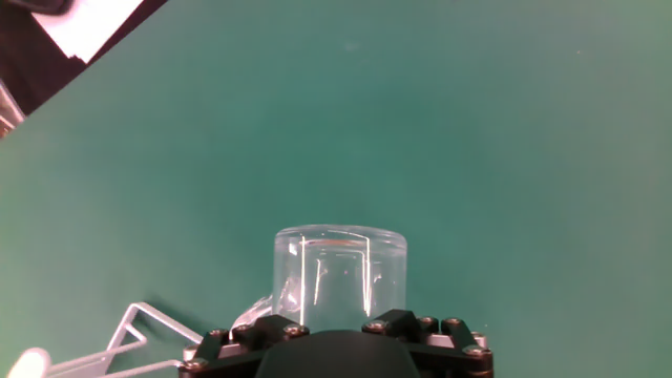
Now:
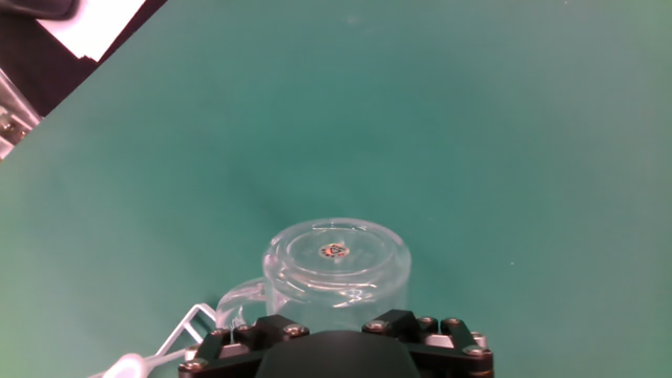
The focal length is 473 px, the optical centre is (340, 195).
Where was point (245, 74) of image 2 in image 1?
[234, 92]
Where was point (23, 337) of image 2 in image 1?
out of view
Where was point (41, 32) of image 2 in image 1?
[34, 26]
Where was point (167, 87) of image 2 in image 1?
[153, 98]
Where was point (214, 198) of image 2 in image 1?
[188, 220]
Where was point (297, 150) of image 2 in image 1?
[278, 180]
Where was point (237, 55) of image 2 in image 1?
[228, 71]
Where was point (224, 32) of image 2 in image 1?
[217, 45]
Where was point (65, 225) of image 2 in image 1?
[39, 229]
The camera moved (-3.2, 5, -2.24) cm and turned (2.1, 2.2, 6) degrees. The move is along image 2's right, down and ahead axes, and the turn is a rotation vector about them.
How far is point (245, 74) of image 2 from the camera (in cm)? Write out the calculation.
Match in image 1: (234, 92)
Lens distortion: small
Without the rotation = (234, 92) rotated by (-2.1, -2.2, -6) degrees = (206, 122)
Shift in y = 122 - 74 = 48 px
Pixels from centre = 122 - 195 = -73 px
Depth = (focal length * move down - pixels from centre * move ahead) / shift = (473 * 5 - (-73) * (-2.24)) / 48 = (2365 - 163.52) / 48 = 2201.48 / 48 = 45.9 cm
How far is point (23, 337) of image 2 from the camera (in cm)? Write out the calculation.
Match in image 1: out of view, so can't triangulate
Depth ≈ 44.9 cm
